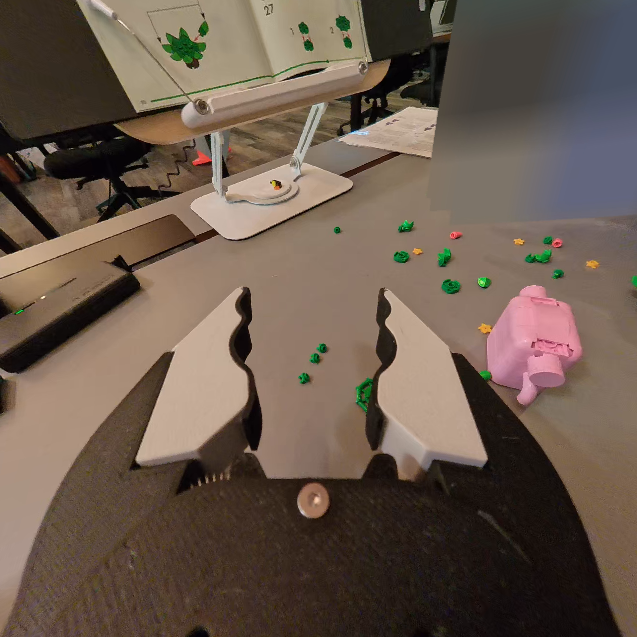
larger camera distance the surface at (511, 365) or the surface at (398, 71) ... The surface at (398, 71)
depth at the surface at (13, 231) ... 201.0 centimetres
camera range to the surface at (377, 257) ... 30.0 centimetres
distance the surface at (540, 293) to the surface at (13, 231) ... 312.1 centimetres
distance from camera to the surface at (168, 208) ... 43.1 centimetres
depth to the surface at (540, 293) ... 18.6 centimetres
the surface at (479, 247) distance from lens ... 29.6 centimetres
